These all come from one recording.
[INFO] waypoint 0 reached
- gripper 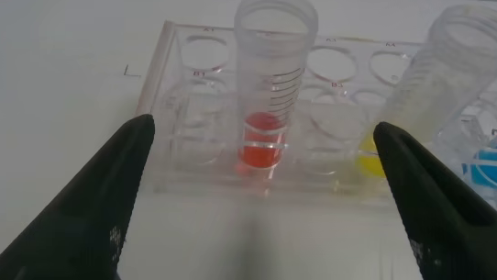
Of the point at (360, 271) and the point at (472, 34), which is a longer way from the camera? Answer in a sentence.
I think the point at (360, 271).
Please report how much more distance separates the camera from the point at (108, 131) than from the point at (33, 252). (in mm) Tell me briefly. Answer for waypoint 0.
Just about 162 mm.
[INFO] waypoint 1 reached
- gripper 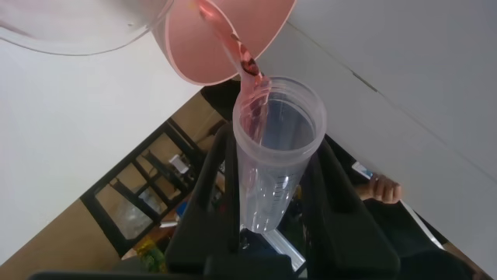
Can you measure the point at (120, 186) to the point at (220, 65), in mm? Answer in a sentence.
I'd say 832 mm.
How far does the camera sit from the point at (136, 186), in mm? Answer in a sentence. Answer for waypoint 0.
The point at (136, 186) sits about 102 mm away.
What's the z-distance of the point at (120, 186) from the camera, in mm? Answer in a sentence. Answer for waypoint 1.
That's 922 mm.
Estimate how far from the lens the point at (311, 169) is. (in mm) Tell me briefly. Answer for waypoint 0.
Close to 210 mm.
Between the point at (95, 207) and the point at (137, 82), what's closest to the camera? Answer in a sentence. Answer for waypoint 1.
The point at (137, 82) is in front.
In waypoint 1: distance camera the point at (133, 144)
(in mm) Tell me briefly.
353 mm.
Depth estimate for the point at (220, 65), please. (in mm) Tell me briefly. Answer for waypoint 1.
255 mm or so.
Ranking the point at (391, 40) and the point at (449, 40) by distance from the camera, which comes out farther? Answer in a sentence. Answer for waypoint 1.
The point at (391, 40) lies farther out.
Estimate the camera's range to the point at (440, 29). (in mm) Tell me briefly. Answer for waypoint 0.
Maybe 117 mm.
